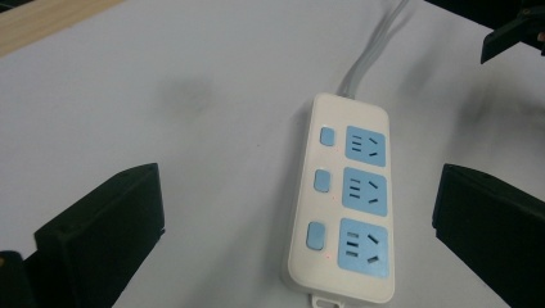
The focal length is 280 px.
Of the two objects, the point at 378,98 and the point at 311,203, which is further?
the point at 378,98

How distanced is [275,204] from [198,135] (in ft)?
0.30

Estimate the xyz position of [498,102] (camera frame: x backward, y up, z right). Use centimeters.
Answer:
(-33.0, 6.2, 26.9)

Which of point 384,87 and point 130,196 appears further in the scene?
point 384,87

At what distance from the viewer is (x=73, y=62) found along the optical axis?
0.888 feet

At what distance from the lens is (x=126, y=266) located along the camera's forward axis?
0.231 feet

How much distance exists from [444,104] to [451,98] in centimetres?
1.7

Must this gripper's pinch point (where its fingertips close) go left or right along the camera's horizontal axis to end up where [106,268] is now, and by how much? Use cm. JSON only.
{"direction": "left", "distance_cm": 4.8}

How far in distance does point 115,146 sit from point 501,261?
250 mm

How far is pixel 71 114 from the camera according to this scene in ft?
0.79

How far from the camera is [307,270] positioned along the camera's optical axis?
0.17 meters

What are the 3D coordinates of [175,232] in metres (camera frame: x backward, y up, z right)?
(-0.203, -0.057, -0.071)

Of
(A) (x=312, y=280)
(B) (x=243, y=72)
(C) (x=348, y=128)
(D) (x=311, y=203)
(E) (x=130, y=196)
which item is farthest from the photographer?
(B) (x=243, y=72)

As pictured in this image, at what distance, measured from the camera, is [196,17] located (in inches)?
13.09

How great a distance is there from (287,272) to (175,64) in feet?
0.75

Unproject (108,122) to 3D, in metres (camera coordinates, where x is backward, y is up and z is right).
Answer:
(-0.242, 0.028, -0.143)

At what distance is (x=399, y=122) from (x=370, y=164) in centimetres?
9.7

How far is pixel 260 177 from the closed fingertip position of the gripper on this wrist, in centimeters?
12.4

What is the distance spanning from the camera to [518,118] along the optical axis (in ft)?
1.05

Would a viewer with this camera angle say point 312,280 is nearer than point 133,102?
Yes

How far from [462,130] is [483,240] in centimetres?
27.3

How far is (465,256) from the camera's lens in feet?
0.26

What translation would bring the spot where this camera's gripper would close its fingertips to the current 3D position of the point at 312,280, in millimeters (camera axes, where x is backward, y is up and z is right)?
(-58, -71, 15)

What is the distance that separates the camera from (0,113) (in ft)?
0.76

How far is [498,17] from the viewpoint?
0.45m

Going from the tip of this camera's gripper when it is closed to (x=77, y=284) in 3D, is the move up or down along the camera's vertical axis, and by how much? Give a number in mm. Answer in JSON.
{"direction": "down", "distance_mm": 18}

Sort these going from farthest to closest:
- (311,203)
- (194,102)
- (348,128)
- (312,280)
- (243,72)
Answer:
(243,72) → (194,102) → (348,128) → (311,203) → (312,280)
